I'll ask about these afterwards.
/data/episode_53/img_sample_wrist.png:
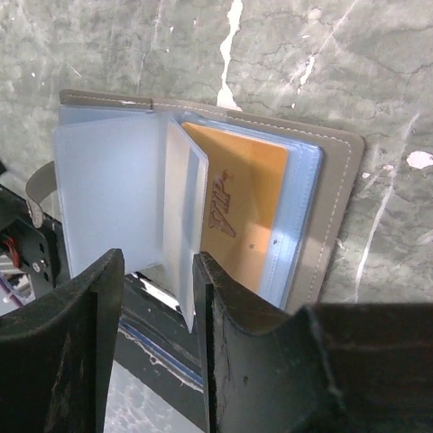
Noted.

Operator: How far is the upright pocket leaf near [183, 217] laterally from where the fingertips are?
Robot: right by 0.008 m
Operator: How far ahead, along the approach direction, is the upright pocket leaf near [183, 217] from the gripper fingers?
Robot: 0.020 m
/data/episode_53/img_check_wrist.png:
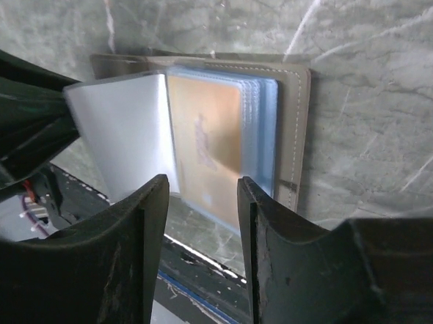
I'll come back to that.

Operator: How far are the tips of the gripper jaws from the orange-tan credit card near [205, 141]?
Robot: 0.026 m
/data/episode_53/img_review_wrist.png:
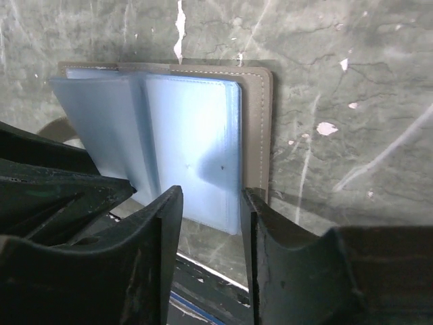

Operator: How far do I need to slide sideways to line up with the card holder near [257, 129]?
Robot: right by 0.021 m
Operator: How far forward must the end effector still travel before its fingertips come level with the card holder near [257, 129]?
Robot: 0.016 m
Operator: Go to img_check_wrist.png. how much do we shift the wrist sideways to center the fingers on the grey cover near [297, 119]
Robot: right by 0.045 m
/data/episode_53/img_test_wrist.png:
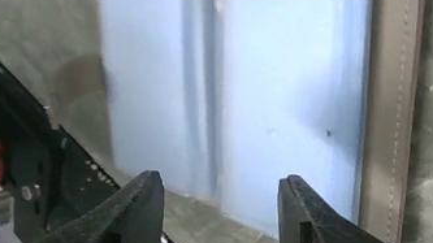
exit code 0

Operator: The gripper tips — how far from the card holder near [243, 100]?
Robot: 0.048 m
